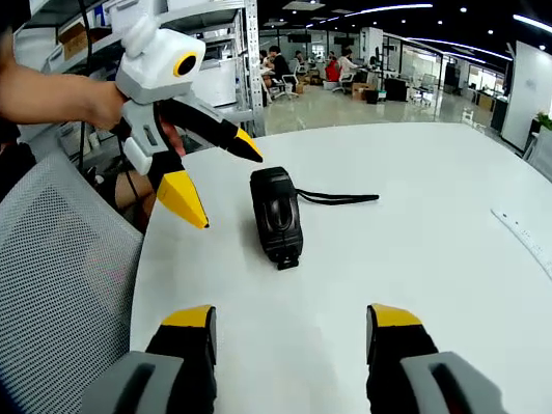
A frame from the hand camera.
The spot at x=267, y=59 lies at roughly 137.2 inches from the camera.
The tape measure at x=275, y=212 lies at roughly 8.7 inches from the camera.
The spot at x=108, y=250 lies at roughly 8.9 inches from the camera.
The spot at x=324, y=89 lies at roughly 185.0 inches from the camera.
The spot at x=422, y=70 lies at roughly 160.5 inches from the camera.
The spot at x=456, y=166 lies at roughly 15.1 inches from the camera.
